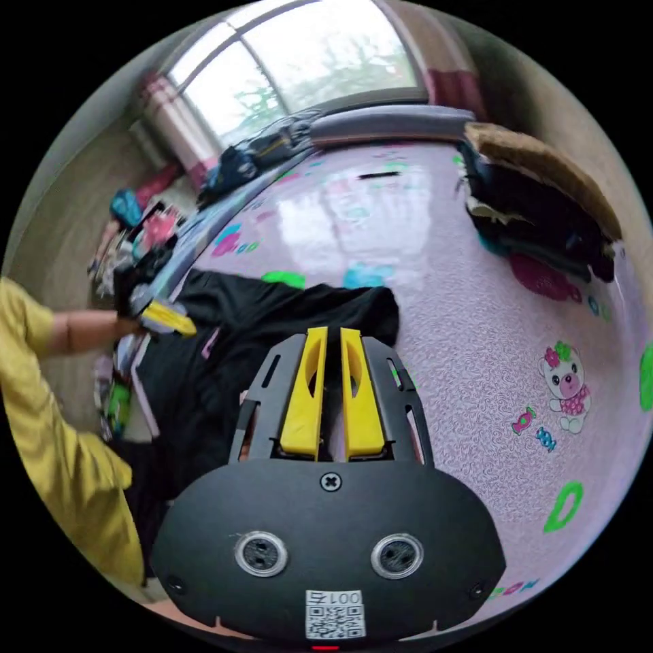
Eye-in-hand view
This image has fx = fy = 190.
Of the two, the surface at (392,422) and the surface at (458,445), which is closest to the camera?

The surface at (392,422)

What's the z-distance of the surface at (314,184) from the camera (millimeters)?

616 mm

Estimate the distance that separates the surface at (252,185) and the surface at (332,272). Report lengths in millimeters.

900 mm

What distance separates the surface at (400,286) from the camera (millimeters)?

291 mm

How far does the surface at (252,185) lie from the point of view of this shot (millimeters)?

793 mm

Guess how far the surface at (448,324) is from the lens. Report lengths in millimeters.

227 mm

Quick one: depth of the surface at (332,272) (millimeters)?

362 mm

